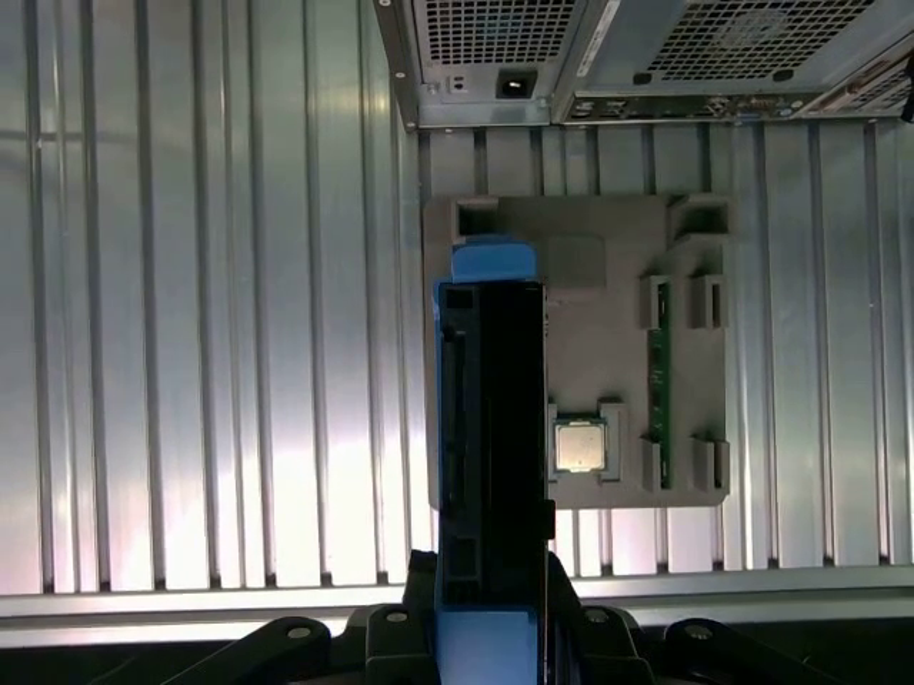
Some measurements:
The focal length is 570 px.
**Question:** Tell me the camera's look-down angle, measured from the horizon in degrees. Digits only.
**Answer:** 90

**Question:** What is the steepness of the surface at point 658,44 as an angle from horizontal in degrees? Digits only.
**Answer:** 89

